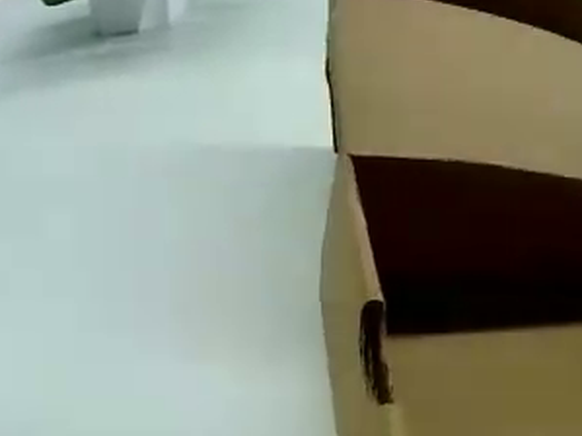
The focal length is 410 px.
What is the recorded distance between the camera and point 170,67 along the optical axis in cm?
38.5

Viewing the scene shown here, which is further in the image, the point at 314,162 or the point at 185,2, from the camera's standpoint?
the point at 185,2

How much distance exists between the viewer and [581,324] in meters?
0.177

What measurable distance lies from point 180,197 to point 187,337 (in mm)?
98

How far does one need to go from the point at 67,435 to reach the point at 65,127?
25.6cm

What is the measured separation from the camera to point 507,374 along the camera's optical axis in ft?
0.535

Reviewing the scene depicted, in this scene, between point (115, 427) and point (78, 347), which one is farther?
point (78, 347)

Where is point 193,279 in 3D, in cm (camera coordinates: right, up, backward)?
(-5.3, -3.1, -21.5)

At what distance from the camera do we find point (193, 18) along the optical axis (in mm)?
488

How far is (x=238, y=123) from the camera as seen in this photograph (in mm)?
314

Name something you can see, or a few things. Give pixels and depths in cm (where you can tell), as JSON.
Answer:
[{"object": "white tabletop", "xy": [8, 298]}, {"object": "cardboard shoe box", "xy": [573, 357], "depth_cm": 16.6}]

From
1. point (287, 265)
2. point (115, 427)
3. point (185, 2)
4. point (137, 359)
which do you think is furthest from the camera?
point (185, 2)

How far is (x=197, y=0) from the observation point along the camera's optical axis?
54.3 centimetres

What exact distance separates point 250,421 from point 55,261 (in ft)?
0.500

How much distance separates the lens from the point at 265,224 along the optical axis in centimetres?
24.3

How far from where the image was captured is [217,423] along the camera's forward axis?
16.2 cm

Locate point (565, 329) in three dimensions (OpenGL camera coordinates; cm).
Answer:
(14.4, -5.7, -17.6)

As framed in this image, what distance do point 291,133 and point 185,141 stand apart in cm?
7.9
